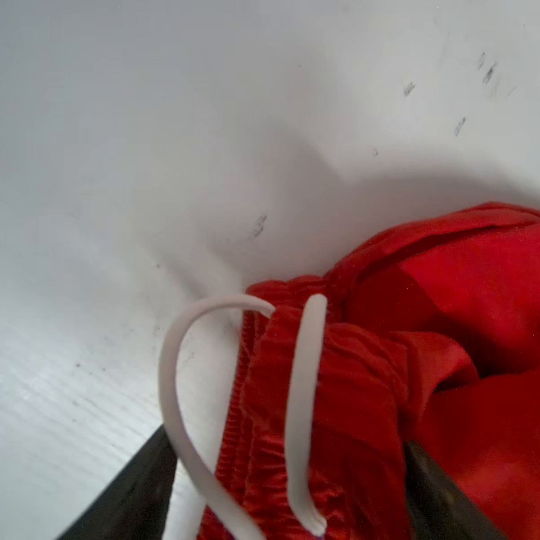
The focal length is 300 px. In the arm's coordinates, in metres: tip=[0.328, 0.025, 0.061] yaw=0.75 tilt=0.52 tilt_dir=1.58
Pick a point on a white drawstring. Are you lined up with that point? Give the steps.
White drawstring: pixel (177, 435)
Going straight down, the gripper lands at: (235, 370)
Offset right in the image: about -0.029 m
Offset up in the image: about 0.005 m (measured in the arm's xy plane; from this camera angle, the point appears below the landing spot)
Image right, in the arm's axes = (cos(yaw), sin(yaw)) = (cos(0.75), sin(0.75)) = (0.732, 0.682)
Image up, in the arm's axes = (-sin(yaw), cos(yaw)) = (-0.682, 0.732)
Move = offset right * image right + offset up * image up = -0.029 * (0.732, 0.682) + 0.005 * (-0.682, 0.732) = (-0.025, -0.016) m
New position = tip + move = (0.328, 0.025) + (-0.025, -0.016) = (0.303, 0.009) m
Distance to move = sqrt((-0.025)^2 + (-0.016)^2) = 0.030 m
Lined up (within 0.02 m)? 0.030 >= 0.02, so no
